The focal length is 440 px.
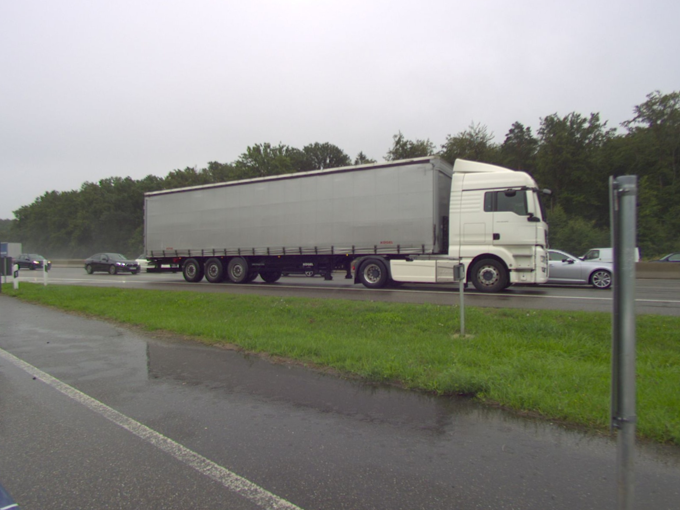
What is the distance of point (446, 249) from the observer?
1327 cm

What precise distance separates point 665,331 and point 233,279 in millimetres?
16446

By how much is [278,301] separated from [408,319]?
11.9 feet

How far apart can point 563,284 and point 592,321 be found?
8839mm

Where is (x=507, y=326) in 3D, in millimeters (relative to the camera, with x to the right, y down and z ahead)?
(2850, 1189, 7601)

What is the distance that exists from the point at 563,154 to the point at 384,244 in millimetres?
76341

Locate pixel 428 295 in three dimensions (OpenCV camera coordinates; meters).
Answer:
(2.33, 1.04, 11.77)

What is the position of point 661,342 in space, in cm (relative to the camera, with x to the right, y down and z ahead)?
(467, 124, 659)

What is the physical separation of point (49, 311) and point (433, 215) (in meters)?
11.0

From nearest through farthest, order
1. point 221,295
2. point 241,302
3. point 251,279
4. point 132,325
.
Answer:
point 132,325 → point 241,302 → point 221,295 → point 251,279

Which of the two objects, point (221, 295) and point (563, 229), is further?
point (563, 229)

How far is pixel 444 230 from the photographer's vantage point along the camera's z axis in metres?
13.3

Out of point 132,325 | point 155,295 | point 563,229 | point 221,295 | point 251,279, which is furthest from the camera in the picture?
point 563,229

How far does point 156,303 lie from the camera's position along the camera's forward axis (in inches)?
467

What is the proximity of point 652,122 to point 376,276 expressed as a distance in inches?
497

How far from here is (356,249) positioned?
14.6 meters

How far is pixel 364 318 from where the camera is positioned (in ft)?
29.1

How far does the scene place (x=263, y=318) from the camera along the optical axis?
949cm

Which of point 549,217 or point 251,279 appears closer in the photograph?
point 251,279

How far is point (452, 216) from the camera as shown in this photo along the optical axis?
520 inches

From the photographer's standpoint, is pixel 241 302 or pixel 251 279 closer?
pixel 241 302

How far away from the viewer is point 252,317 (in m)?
9.75

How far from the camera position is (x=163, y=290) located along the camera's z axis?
1406cm
